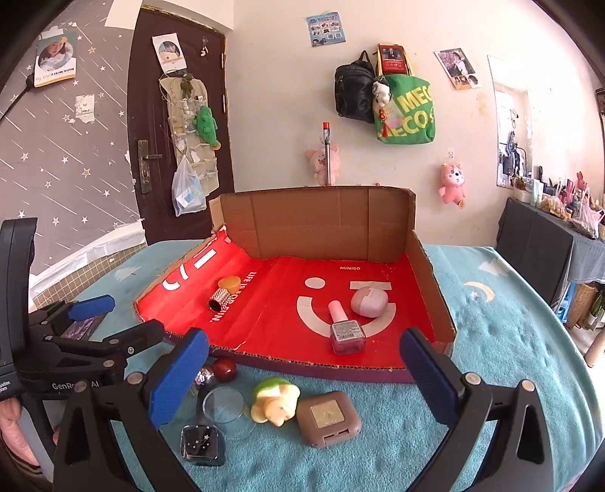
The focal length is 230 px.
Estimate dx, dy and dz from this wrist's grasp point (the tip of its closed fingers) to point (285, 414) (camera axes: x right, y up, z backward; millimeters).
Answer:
(-15, -81, -23)

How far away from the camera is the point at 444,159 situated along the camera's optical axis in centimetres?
104.4

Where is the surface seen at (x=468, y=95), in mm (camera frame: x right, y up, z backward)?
(941, 951, -800)

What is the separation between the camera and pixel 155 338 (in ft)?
0.455

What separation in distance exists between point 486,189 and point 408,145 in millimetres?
560

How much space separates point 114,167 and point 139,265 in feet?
1.708

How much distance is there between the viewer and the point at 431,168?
109.7 centimetres

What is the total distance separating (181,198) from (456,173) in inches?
56.68

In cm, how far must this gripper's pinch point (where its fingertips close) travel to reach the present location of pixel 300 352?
12.8

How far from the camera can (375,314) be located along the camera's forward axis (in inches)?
10.70

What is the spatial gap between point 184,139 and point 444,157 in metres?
1.430

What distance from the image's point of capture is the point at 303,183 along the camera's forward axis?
1391 millimetres

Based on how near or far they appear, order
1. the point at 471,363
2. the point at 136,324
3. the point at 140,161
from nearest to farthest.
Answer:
1. the point at 471,363
2. the point at 136,324
3. the point at 140,161

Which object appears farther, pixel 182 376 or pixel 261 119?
pixel 261 119

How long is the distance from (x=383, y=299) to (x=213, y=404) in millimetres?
228

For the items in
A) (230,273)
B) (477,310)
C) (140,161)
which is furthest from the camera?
(140,161)

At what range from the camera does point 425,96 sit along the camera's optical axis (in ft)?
2.663

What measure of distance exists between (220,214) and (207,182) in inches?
38.20

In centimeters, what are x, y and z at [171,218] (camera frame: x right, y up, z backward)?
(-68.1, 22.9, -104.3)

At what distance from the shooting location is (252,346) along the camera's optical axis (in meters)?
0.248

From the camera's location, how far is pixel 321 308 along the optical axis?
0.308 metres

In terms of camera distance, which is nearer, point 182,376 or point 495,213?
point 182,376

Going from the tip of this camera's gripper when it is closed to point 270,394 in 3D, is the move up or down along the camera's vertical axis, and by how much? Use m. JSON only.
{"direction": "down", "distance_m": 0.068}

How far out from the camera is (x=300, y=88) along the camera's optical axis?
1102 millimetres

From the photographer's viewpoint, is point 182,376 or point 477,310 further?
point 477,310

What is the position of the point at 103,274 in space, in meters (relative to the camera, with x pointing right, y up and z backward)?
(-0.775, -0.047, -0.651)

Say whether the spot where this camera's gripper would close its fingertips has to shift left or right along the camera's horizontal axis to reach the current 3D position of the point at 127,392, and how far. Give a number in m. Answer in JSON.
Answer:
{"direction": "left", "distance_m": 0.062}
